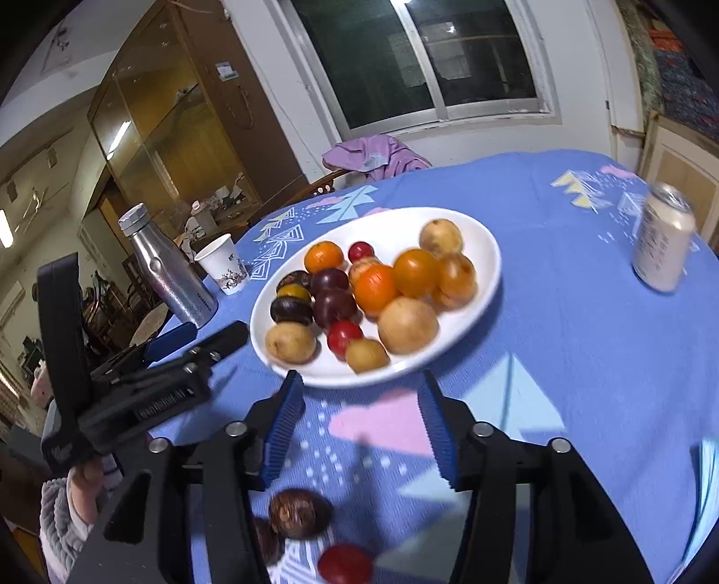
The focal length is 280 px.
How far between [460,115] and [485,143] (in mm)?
200

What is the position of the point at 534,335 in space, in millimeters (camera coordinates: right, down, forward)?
(134, 23, 184)

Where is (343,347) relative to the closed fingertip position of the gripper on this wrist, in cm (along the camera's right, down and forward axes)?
(-1.5, -0.5, 7.8)

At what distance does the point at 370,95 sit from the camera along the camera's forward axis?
44.81 inches

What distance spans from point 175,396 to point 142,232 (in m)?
0.319

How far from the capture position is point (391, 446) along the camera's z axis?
6.58 inches

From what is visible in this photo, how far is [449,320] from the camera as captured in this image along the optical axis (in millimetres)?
215

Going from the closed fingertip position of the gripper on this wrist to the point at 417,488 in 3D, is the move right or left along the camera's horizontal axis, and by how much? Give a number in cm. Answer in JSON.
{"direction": "right", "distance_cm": 3.3}

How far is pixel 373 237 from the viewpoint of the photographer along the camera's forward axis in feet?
1.155

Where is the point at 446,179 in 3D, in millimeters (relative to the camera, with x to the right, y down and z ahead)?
(152, -228, 443)

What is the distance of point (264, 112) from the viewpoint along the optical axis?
1084mm

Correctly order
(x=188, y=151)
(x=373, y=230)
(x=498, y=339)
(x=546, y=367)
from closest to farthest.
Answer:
(x=546, y=367) → (x=498, y=339) → (x=373, y=230) → (x=188, y=151)

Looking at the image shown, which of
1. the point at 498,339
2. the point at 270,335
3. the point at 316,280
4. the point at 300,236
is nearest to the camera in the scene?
the point at 498,339

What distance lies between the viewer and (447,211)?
11.64 inches

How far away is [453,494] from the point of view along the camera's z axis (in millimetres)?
129

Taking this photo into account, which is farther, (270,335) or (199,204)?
(199,204)

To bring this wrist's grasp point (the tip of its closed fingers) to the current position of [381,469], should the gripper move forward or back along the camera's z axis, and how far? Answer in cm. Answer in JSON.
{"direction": "forward", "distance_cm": 2.8}

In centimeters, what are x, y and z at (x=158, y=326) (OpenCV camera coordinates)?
(-122.3, 12.1, 133.8)

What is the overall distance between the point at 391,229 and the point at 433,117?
1.190m

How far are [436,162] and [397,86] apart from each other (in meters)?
0.469

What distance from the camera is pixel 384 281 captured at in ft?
0.728

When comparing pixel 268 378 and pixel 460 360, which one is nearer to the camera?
pixel 460 360

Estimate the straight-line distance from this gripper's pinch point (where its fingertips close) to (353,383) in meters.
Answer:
0.045

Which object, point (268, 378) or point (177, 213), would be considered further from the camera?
point (177, 213)

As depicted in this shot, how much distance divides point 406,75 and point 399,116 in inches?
9.43

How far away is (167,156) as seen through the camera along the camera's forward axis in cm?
112.9

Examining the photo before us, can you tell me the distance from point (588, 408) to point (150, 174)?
80.84 inches
